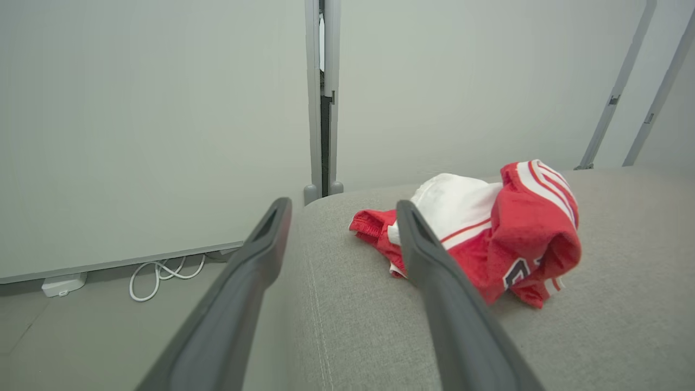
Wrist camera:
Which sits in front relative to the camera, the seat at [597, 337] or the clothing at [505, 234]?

I'd say the clothing.

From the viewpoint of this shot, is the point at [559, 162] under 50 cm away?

no

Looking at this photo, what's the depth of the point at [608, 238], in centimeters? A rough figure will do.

About 36 cm.

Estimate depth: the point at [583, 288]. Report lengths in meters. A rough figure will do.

The camera is 0.28 m from the point at [583, 288].

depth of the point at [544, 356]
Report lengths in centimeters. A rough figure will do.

I'd estimate 22 cm.

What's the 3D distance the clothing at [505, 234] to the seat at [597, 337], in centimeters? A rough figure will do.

That's roughly 16 cm.

